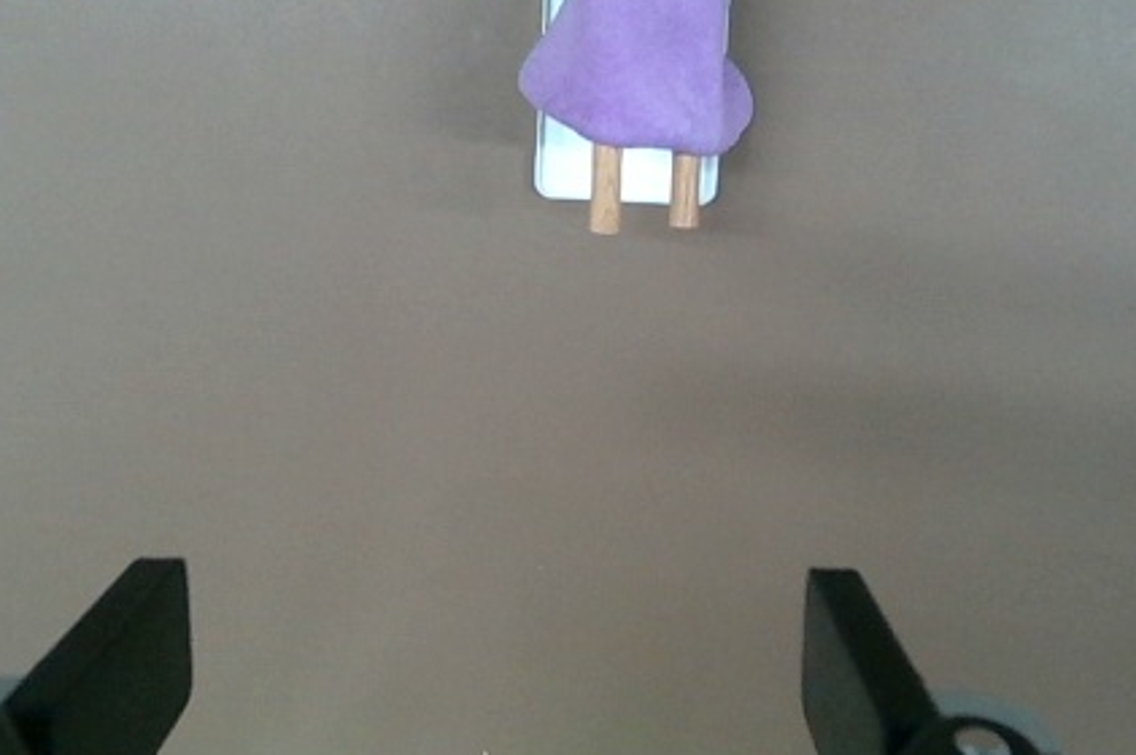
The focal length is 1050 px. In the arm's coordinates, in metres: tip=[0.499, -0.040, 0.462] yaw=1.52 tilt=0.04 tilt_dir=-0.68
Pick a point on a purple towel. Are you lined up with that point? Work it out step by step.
Purple towel: pixel (630, 66)
Where the gripper would land: (567, 240)
Gap right in the image ≈ 0.034 m
Gap up in the image ≈ 0.098 m
Image right, in the arm's axes = (cos(yaw), sin(yaw)) = (cos(1.52), sin(1.52)) = (0.051, 0.999)
Image up, in the arm's axes = (-sin(yaw), cos(yaw)) = (-0.999, 0.051)
Move = gap right × image right + gap up × image up = 0.034 × (0.051, 0.999) + 0.098 × (-0.999, 0.051) = (-0.096, 0.039) m
New position = tip + move = (0.499, -0.040) + (-0.096, 0.039) = (0.403, -0.001) m
Length of the move = √((-0.096)² + 0.039²) = 0.104 m
Lined up (within 0.02 m)? 0.104 ≥ 0.02, so no
